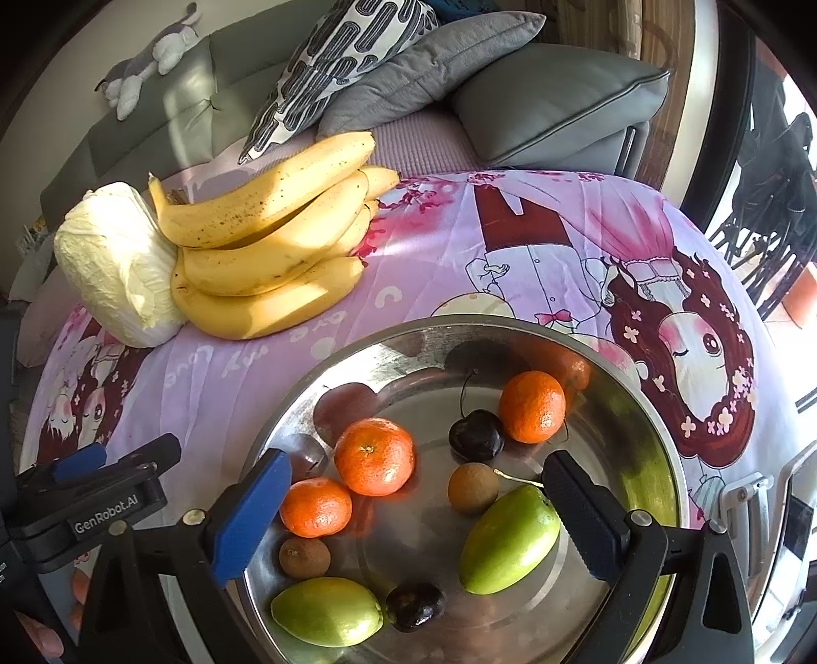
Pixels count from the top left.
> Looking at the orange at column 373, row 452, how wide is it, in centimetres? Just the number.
3.9
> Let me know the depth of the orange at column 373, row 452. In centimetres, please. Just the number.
14.0
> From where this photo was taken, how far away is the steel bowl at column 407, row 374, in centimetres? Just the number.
18.4
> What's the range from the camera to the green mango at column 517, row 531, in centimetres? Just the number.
11.3
